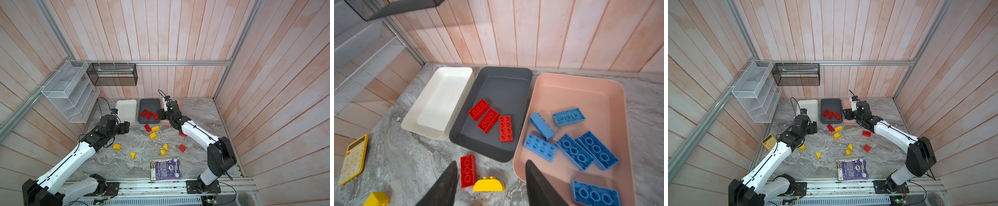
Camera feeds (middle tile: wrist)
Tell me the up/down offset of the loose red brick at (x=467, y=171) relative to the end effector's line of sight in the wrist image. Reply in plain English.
For the arm to point straight at the loose red brick at (x=467, y=171), its up/down shift in the gripper's own frame is 7.3 inches down.
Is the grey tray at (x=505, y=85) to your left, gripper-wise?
no
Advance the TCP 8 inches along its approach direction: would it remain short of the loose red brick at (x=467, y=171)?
no
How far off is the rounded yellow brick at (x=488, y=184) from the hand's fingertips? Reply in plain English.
The distance separating the rounded yellow brick at (x=488, y=184) from the fingertips is 7.4 inches.
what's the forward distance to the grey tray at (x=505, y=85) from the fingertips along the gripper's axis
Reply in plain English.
The gripper's remaining advance to be level with the grey tray at (x=505, y=85) is 12.7 inches.
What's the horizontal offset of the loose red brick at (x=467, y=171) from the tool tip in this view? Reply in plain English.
For the fingers to line up with the loose red brick at (x=467, y=171), the hand should shift 2.1 inches to the left.
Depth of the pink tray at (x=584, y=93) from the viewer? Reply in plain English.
The pink tray at (x=584, y=93) appears at a camera distance of 12.4 inches.
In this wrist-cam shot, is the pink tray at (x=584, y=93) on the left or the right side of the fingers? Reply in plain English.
To line up with the pink tray at (x=584, y=93), the gripper must shift right.
